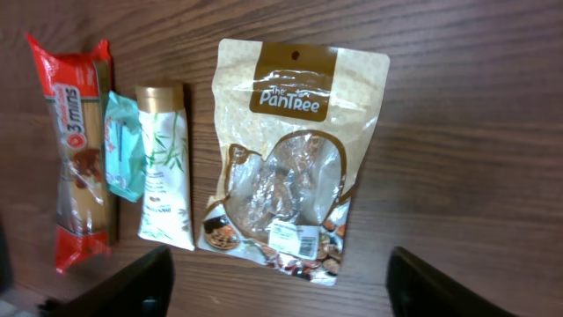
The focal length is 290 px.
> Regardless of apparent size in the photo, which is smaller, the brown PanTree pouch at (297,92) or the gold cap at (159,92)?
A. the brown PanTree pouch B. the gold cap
B
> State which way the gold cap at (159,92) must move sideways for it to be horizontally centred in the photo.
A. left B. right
B
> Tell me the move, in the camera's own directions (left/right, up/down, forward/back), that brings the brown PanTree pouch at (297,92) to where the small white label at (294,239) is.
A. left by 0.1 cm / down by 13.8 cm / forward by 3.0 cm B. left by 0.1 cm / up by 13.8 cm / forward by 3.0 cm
A
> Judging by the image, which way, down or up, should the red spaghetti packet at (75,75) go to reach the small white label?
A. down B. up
A
